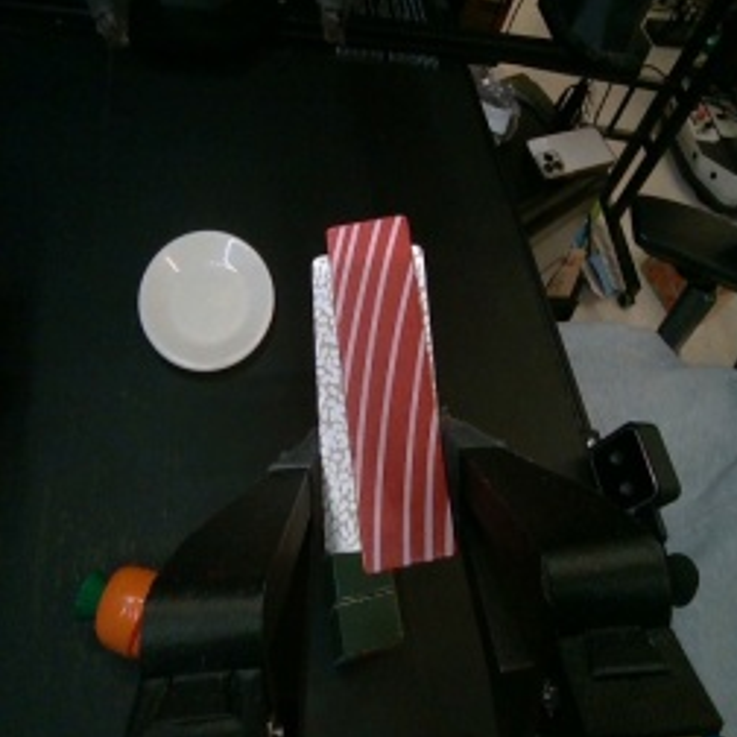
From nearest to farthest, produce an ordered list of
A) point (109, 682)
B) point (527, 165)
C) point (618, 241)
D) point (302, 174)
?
1. point (109, 682)
2. point (302, 174)
3. point (527, 165)
4. point (618, 241)

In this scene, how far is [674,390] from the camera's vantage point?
0.621 metres

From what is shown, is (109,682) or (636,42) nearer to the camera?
(109,682)

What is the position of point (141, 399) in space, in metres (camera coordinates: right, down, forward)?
(-0.163, 0.017, 0.330)

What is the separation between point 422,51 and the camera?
0.571 metres

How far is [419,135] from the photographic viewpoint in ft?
1.653

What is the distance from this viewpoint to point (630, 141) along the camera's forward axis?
1305 mm

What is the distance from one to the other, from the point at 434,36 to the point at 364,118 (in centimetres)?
15.2

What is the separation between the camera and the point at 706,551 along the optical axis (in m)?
0.515

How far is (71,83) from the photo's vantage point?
43.6 cm

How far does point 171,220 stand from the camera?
0.396 meters

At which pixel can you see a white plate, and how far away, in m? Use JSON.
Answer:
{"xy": [203, 299], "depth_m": 0.366}

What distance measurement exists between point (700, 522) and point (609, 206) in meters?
1.119

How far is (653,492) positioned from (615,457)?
0.115 ft

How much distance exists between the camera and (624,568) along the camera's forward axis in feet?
0.237

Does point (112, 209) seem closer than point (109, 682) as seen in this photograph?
No

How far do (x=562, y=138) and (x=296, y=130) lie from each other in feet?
1.571

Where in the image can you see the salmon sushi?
(381, 361)

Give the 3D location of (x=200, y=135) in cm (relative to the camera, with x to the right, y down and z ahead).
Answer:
(-16.2, -16.8, 44.1)
